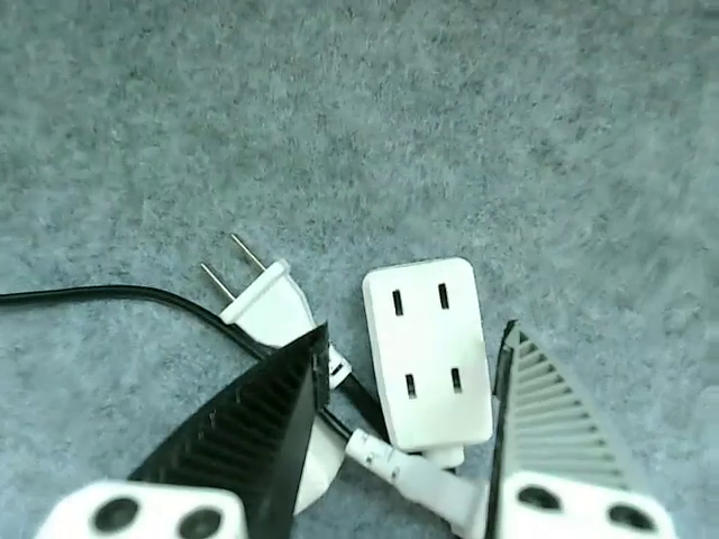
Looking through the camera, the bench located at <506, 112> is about 144 mm away.
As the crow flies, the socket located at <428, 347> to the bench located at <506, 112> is 70 mm.
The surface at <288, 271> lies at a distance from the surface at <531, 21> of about 98 mm.
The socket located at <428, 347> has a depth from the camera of 131 mm.
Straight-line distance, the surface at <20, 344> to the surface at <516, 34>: 176 mm.
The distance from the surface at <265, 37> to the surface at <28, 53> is 77 mm.
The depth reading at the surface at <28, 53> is 159 mm.
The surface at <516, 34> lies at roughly 144 mm from the camera.
